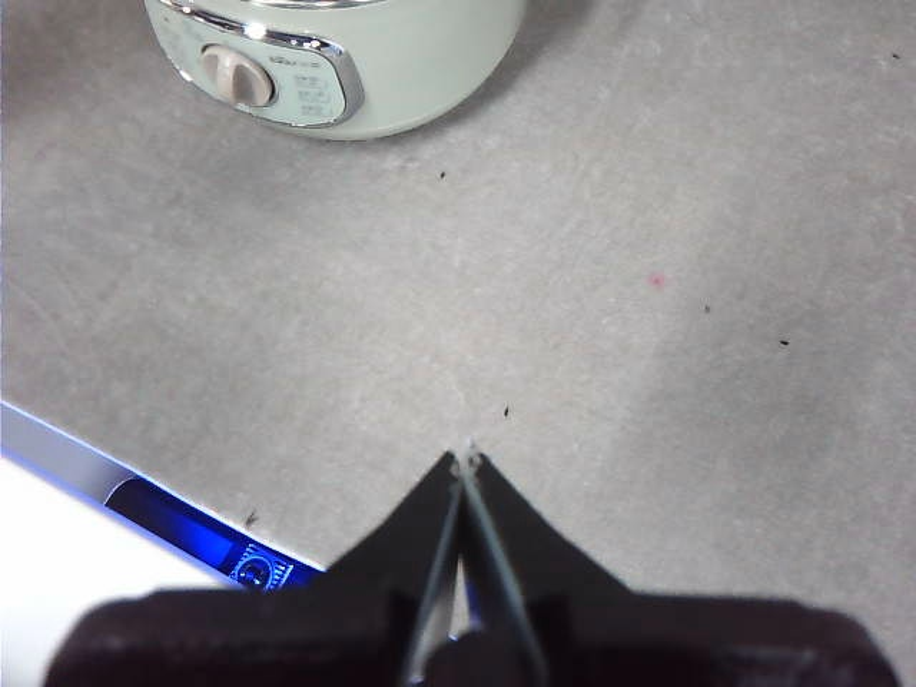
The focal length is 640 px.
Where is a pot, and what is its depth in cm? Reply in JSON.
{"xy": [337, 65], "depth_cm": 34.0}
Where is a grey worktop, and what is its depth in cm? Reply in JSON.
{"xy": [687, 215], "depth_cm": 44.3}
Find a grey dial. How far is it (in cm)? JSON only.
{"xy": [236, 75], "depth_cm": 34.3}
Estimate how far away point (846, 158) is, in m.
0.458
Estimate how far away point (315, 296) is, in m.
0.417
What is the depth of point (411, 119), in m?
0.408
